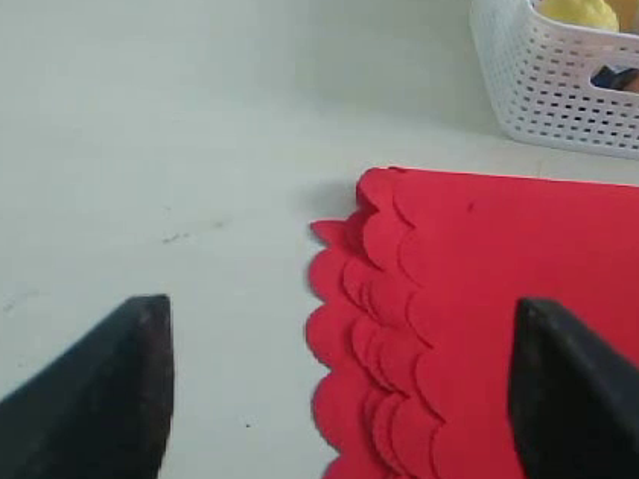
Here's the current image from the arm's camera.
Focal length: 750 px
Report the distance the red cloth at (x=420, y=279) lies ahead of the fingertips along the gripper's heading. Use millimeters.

221 mm along the approach axis.

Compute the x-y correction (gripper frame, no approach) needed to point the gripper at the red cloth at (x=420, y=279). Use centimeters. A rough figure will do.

Shift 4 cm right and 12 cm down.

